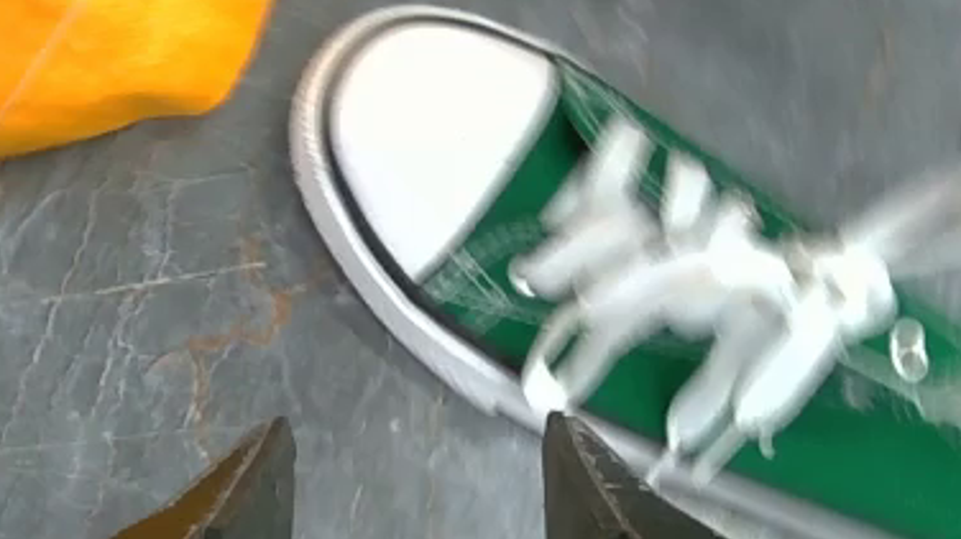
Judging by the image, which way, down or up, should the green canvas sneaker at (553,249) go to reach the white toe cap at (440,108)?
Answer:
up
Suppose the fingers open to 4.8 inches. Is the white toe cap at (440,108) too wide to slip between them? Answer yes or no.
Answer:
no
